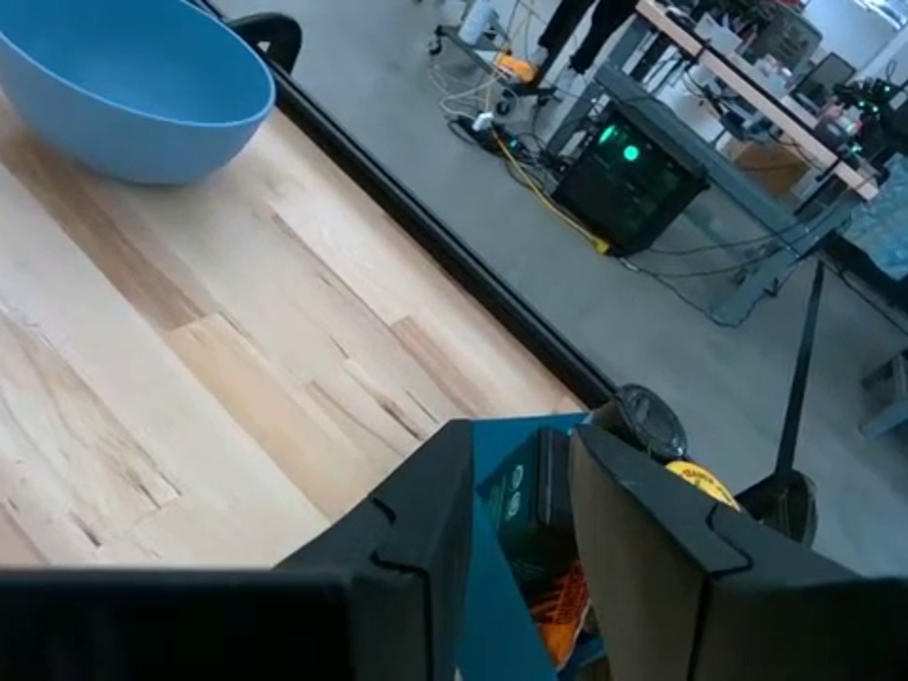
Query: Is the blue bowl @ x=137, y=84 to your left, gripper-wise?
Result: yes
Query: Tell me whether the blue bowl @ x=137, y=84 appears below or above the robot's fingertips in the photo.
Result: above
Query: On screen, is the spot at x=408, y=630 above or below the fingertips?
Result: below
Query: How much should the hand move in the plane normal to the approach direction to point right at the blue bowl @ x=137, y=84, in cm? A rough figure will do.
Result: 23 centimeters to the left, 8 centimeters up
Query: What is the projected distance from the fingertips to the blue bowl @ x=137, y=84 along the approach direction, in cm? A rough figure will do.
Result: 35 centimeters
